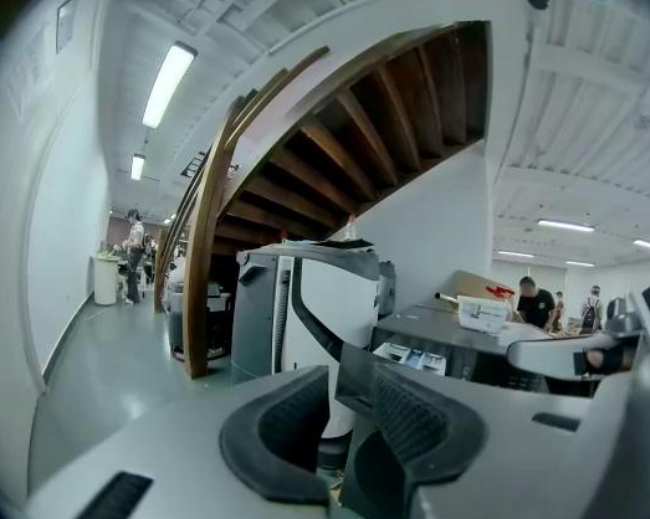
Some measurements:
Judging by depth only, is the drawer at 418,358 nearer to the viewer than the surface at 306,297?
yes
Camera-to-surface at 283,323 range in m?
0.719m
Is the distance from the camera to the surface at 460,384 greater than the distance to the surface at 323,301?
no
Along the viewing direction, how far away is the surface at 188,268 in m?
1.223m
